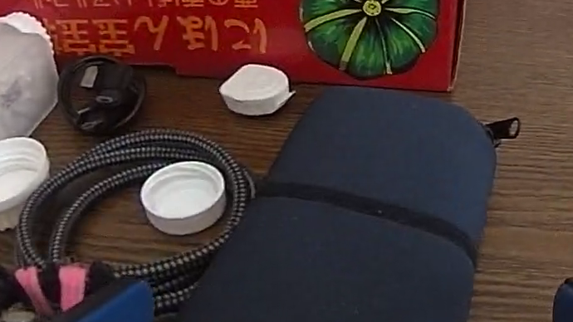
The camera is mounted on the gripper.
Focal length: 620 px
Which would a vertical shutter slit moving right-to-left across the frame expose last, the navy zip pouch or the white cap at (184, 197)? The white cap
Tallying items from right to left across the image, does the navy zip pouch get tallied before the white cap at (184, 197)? Yes
